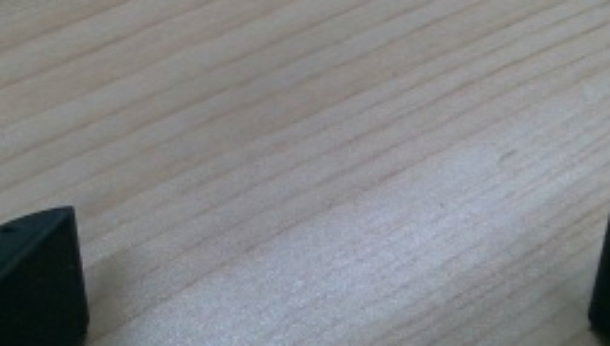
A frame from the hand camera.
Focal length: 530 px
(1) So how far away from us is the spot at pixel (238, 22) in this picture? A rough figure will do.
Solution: 123 millimeters
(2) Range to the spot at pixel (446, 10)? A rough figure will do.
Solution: 128 millimeters
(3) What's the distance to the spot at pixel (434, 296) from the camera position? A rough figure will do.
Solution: 91 millimeters
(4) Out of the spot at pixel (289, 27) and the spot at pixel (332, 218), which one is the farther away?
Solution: the spot at pixel (289, 27)
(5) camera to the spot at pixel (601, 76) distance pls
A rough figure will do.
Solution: 117 millimeters
